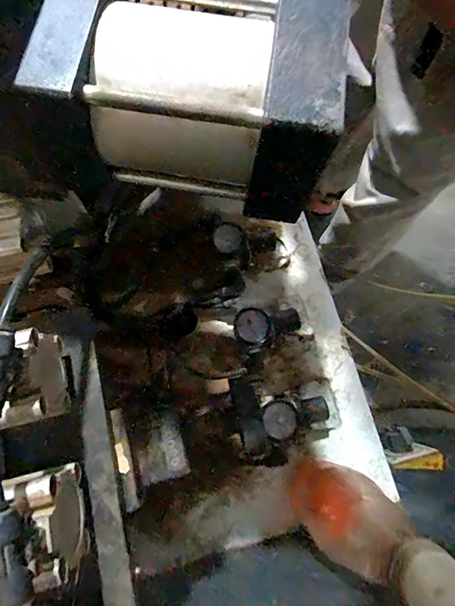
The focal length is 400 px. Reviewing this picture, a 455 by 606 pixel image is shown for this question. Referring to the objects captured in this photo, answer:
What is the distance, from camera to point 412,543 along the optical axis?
0.272 metres

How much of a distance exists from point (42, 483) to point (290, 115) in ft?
0.616

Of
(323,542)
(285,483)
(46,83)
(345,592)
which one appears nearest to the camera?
(46,83)

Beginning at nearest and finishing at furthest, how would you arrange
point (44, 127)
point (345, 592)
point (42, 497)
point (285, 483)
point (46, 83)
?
1. point (46, 83)
2. point (42, 497)
3. point (44, 127)
4. point (345, 592)
5. point (285, 483)

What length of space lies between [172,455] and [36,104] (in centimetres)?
24.3

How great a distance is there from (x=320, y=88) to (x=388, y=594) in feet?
1.054

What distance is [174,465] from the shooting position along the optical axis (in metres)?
0.278

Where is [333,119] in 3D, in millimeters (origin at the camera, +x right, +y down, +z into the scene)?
(36, -62, 130)

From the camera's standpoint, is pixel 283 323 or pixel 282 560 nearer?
pixel 282 560

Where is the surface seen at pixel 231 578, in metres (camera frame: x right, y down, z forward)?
(0.004, 0.276, 0.428)

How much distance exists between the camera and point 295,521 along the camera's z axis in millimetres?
414

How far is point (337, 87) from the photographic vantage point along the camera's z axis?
0.436 ft

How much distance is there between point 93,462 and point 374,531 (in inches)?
8.82

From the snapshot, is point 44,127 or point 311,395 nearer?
point 44,127

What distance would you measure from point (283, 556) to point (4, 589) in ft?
1.046

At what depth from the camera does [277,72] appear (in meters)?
0.134

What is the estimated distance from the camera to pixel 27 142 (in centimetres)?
23.4

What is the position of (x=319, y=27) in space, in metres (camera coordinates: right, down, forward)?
(0.034, -0.102, 0.139)

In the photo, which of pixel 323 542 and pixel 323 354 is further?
pixel 323 354

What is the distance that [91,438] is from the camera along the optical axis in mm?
240

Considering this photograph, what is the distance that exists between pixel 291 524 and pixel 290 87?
408 mm

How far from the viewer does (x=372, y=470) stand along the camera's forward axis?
0.462m

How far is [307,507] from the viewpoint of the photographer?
0.407 m
